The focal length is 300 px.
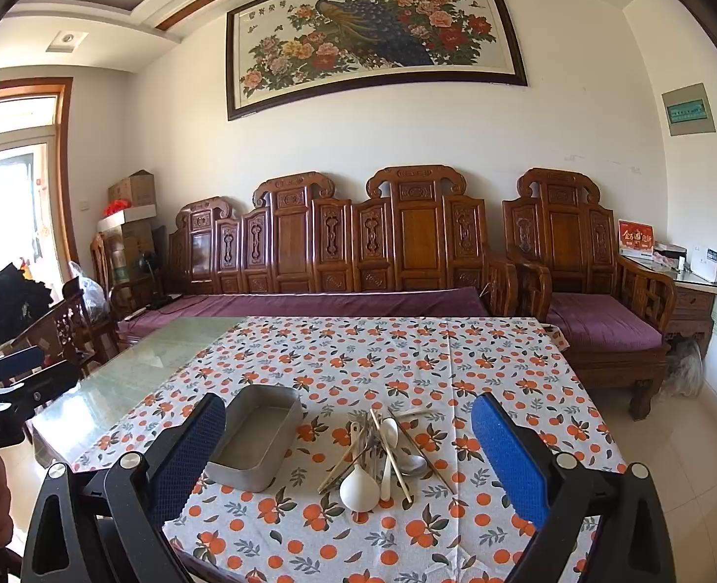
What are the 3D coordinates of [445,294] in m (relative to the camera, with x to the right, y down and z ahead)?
(0.419, 0.013, 1.416)

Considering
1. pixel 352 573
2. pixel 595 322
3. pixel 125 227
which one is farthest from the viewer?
pixel 125 227

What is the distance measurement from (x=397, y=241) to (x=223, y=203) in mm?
1153

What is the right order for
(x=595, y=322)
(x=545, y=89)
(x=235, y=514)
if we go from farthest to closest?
1. (x=545, y=89)
2. (x=595, y=322)
3. (x=235, y=514)

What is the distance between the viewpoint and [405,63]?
132.0cm

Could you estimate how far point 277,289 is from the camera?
1746 millimetres

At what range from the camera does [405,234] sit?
1.543 m

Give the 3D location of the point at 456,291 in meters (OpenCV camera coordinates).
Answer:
(0.481, -0.004, 1.437)

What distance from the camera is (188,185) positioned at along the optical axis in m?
1.861

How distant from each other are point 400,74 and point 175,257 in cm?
193.3

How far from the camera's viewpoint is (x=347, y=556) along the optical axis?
0.257 meters

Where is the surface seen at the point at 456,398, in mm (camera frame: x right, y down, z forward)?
(190, 204, 539)

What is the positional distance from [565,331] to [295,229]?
1.446 m

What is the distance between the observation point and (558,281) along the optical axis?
4.410 ft

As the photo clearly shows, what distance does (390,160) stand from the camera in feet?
5.043

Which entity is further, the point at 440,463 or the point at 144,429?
the point at 144,429

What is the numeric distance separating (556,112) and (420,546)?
192.7 cm

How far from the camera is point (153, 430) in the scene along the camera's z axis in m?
0.472

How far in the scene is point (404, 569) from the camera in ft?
0.760

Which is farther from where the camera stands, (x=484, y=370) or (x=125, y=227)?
(x=125, y=227)

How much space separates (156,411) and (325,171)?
1.481 m

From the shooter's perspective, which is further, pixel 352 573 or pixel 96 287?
pixel 96 287

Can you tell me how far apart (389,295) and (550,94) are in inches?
59.53
